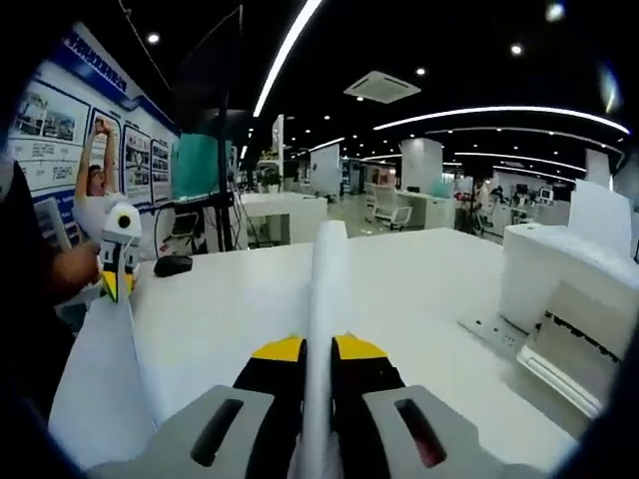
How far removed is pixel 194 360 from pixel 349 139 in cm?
563.4

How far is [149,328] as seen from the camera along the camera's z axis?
210 mm

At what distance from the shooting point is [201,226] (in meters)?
2.089

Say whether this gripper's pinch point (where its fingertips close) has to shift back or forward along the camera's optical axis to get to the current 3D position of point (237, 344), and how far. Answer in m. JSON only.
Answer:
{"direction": "forward", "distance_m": 0.091}

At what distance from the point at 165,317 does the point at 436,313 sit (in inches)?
16.24

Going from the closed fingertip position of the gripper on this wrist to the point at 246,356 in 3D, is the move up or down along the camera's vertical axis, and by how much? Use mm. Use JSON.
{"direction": "down", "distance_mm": 73}

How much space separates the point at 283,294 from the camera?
33.6 centimetres

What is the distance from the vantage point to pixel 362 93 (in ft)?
8.872

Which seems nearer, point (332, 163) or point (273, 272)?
point (273, 272)

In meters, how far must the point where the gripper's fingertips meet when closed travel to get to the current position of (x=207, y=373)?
0.159

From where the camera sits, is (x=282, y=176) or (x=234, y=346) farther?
(x=282, y=176)

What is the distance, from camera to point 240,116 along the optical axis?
1487 millimetres

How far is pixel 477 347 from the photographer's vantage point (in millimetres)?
184

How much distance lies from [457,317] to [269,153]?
11.508 ft

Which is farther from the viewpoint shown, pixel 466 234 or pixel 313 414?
pixel 466 234

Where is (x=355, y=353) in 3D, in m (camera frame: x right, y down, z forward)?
(0.018, 0.053, 0.089)

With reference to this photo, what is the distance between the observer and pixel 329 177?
247.6 cm

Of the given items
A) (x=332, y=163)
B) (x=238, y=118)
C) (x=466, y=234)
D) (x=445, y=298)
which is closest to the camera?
(x=445, y=298)

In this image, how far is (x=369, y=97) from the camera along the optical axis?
2.834 m

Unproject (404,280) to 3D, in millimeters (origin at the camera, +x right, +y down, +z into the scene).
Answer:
(167, 74, 379)

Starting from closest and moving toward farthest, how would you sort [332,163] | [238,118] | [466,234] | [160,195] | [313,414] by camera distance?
1. [313,414]
2. [466,234]
3. [238,118]
4. [332,163]
5. [160,195]

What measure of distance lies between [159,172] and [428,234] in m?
4.046

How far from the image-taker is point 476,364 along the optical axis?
0.523 ft

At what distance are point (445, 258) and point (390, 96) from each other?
11.106 feet

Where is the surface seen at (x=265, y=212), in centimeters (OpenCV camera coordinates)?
(-49.5, -28.4, 189.0)

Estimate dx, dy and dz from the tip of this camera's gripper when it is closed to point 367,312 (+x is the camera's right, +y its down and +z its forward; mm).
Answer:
(60, 46, 159)

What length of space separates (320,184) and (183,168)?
2263 mm
